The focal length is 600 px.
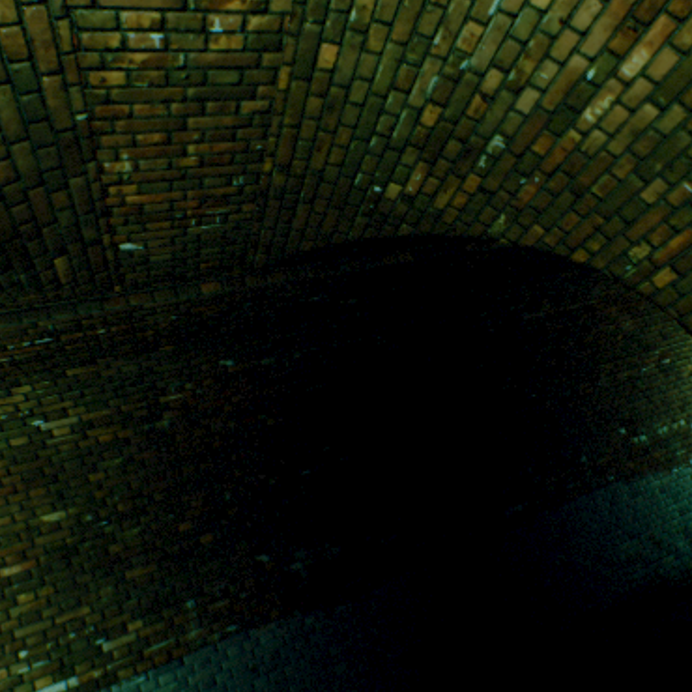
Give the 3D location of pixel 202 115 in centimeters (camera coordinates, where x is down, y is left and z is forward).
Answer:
(-108, 65, 293)

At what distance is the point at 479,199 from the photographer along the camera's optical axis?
11.1ft

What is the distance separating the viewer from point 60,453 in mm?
5515

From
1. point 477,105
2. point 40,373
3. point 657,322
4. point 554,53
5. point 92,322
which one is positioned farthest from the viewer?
point 657,322

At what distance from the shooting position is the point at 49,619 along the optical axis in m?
5.65

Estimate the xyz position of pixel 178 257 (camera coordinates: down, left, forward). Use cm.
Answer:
(-57, 105, 403)

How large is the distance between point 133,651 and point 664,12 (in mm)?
6278

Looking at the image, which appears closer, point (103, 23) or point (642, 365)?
point (103, 23)

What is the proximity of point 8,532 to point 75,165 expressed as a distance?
3.95m

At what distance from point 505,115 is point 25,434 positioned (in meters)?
4.59

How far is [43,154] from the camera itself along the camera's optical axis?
9.29 ft

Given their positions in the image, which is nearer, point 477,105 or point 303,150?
point 477,105

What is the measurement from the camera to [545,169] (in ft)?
9.85

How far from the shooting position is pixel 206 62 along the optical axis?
266cm

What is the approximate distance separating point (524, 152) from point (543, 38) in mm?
604

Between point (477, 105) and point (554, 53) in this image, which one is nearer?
point (554, 53)

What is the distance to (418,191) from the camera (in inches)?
138

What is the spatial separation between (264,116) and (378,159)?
0.65 m

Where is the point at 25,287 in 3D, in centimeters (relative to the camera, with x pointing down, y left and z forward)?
(-32, 175, 357)

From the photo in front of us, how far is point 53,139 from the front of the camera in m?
2.78

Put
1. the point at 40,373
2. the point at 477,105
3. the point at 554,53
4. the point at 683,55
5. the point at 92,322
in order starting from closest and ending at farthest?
the point at 683,55, the point at 554,53, the point at 477,105, the point at 92,322, the point at 40,373

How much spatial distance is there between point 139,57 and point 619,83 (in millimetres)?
1991

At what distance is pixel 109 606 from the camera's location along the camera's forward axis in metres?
5.80
